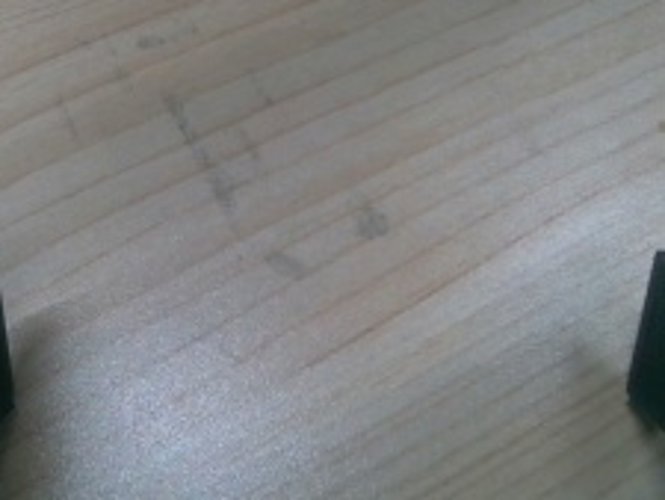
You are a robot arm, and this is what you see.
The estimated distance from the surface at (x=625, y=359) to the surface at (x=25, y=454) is 10 cm.
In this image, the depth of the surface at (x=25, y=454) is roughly 9 cm.
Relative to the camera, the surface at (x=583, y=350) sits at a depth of 11 cm.
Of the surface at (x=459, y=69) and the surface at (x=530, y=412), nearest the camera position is the surface at (x=530, y=412).
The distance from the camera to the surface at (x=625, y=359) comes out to 11 cm.
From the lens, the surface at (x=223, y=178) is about 12 cm away.
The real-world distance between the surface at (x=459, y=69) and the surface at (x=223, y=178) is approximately 5 cm.
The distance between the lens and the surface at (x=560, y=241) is 12 cm.
